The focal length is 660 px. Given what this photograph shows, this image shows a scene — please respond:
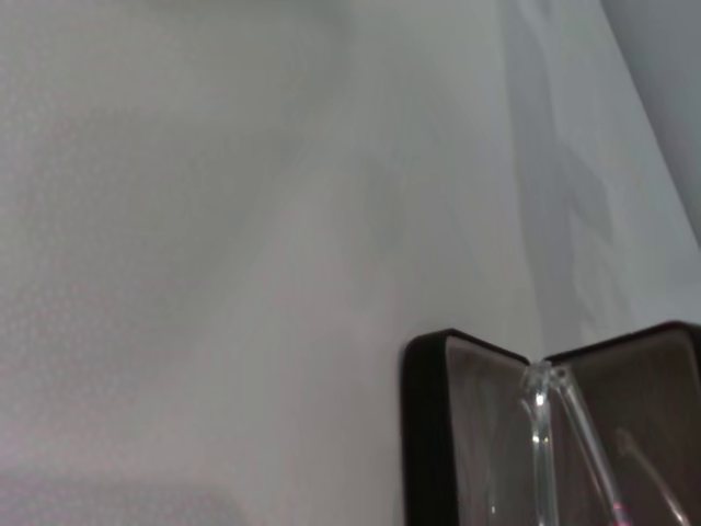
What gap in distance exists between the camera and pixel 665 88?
591 millimetres

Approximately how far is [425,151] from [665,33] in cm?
41.4

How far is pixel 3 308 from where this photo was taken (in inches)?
4.51

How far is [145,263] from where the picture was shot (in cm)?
13.8

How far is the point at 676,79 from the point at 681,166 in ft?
0.300

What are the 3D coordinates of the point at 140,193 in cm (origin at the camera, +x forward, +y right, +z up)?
(14.1, -4.6, 1.5)

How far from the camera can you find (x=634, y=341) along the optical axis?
8.48 inches

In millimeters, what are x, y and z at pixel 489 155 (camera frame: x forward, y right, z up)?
(302, 60, 50)

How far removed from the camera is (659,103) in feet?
1.975

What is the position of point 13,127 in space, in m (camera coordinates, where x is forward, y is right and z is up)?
(0.122, -0.063, 0.025)

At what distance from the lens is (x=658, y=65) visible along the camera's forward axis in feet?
1.901

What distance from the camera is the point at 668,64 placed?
576mm

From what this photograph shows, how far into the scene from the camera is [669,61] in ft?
1.885

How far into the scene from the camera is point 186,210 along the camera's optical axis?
149 millimetres
